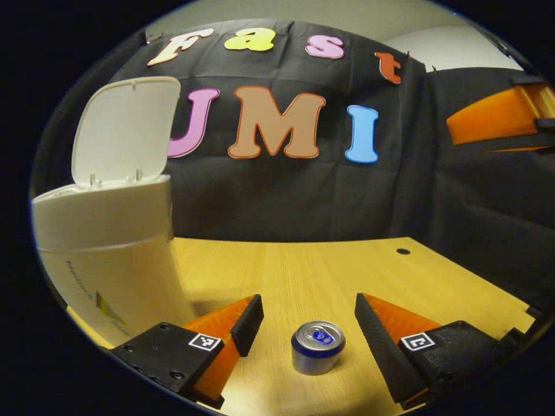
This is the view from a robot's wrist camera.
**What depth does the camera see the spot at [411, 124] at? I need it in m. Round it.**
0.58 m

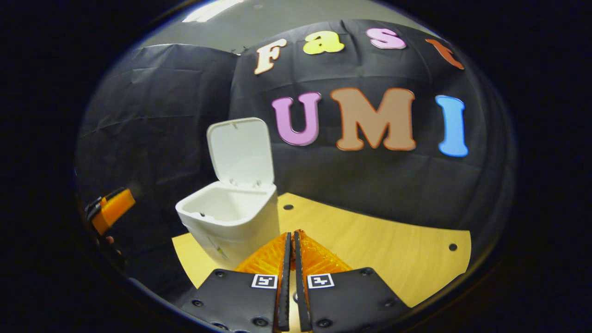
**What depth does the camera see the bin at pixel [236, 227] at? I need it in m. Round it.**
0.19 m

